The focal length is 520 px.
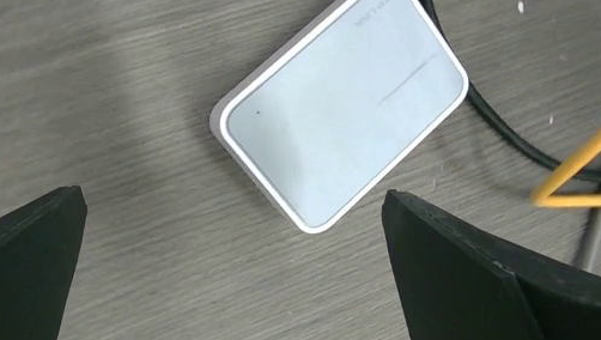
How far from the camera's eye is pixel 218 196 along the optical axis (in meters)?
0.229

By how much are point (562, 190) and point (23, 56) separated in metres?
0.278

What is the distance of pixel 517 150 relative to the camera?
284 mm

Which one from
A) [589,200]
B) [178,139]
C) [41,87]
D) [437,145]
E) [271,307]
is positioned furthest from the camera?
[589,200]

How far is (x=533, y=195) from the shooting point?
0.286 metres

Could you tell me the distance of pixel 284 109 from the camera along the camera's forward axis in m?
0.210

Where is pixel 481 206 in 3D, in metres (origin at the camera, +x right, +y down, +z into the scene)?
(0.092, 0.018, 0.280)

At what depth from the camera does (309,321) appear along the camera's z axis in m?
0.254

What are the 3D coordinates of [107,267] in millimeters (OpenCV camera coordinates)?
(-83, 42, 216)

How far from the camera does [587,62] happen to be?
29.2cm

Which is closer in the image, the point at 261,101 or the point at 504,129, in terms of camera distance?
the point at 261,101

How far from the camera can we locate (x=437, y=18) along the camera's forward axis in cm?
25.2

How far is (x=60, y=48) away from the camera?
196 mm

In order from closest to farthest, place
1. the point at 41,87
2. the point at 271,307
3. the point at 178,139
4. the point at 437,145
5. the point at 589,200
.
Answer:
the point at 41,87 → the point at 178,139 → the point at 271,307 → the point at 437,145 → the point at 589,200

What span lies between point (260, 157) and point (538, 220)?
0.170 meters

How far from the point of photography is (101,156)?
0.208 metres

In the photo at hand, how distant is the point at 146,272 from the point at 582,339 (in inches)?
7.26

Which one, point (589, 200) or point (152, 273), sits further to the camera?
point (589, 200)

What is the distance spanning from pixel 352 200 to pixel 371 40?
0.225ft

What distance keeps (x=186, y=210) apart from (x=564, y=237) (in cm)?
21.0

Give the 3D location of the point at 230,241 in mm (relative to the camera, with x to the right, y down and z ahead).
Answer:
(-32, 32, 234)

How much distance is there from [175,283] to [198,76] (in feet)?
0.301

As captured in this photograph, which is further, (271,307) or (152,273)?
(271,307)
